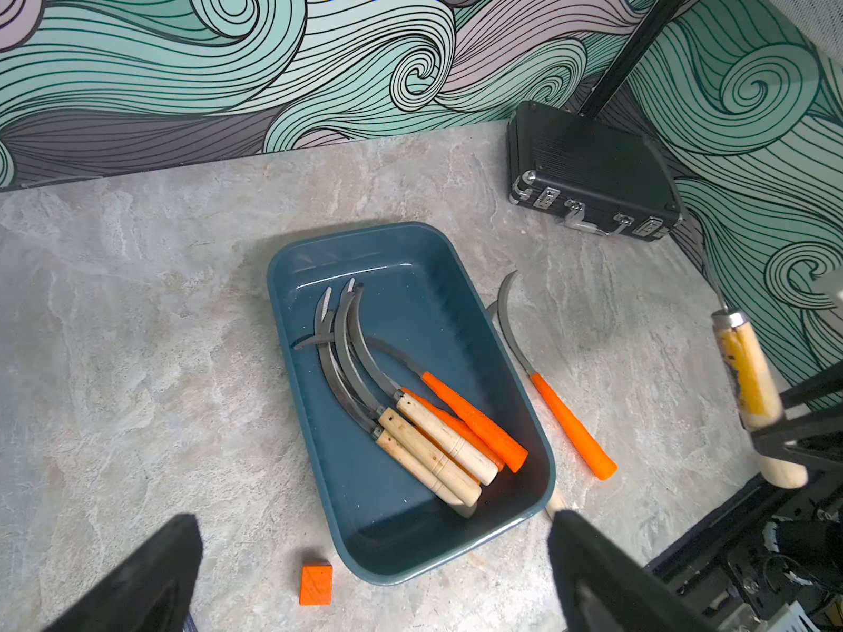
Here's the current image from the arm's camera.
Figure out whether the small orange cube located at [315, 584] lies left or right of the hand. Tell me briefly. Answer: It's left for the small orange cube located at [315, 584].
What move in the plane perpendicular to the gripper's axis makes the tool tip face the dark teal tray located at [396, 532] head-on? Tell me briefly. Answer: Move the gripper 0.9 inches right and 10.9 inches down.
Along the gripper's pointing direction, how far is the fingertip plane from the small orange cube located at [315, 584]? Tell me briefly. Answer: Around 5.1 inches to go.
Give the horizontal offset in the image from the fingertips to the outermost wooden-handled sickle located at [438, 431]. Tell me briefly. Answer: 2.9 inches right, roughly.
Depth reading at the outermost wooden-handled sickle located at [438, 431]? Tell me briefly. Answer: Roughly 16.2 inches from the viewpoint.
